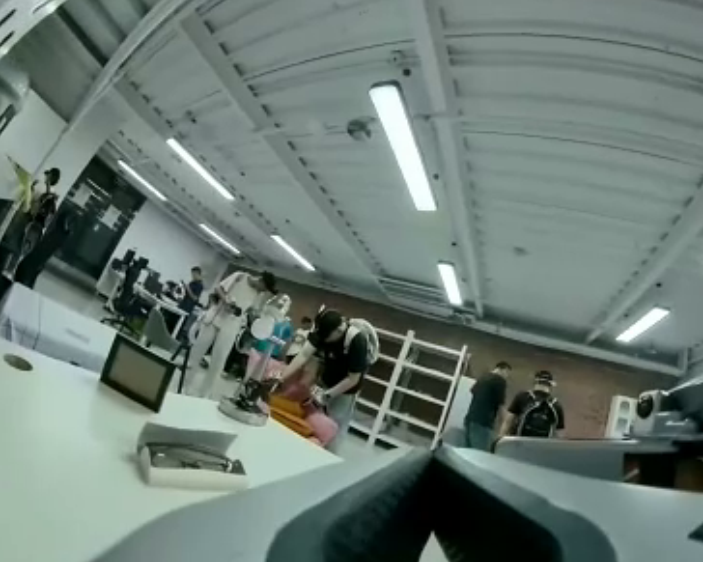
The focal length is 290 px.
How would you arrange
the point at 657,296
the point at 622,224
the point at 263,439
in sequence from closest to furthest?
1. the point at 263,439
2. the point at 622,224
3. the point at 657,296

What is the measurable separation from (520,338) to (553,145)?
3.544 meters

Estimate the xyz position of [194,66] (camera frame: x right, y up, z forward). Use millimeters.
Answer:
(-1683, 2129, 2545)

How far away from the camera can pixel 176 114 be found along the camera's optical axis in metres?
3.477

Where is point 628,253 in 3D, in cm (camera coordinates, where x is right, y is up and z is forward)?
(267.9, 31.8, 204.8)

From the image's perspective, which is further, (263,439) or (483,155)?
(483,155)

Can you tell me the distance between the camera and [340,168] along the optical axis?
3189 millimetres

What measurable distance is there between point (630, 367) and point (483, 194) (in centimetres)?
413.8

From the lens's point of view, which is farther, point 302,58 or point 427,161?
point 427,161

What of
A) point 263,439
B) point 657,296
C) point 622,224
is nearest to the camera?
point 263,439

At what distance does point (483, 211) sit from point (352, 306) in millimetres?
3374

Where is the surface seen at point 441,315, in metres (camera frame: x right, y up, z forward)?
(1.539, -0.604, 4.850)

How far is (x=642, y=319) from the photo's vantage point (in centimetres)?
223.2

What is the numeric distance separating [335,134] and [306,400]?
2.378 m

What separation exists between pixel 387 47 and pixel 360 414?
16.048 feet

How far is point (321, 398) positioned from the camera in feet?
6.820

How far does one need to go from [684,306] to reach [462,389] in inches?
133.90

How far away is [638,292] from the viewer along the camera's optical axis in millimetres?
2109

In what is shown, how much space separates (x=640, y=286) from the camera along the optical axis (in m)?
2.041

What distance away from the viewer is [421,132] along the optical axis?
7.285ft

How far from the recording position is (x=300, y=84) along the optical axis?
231.0 centimetres

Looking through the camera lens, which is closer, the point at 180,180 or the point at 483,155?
the point at 483,155

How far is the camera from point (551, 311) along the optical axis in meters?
3.845
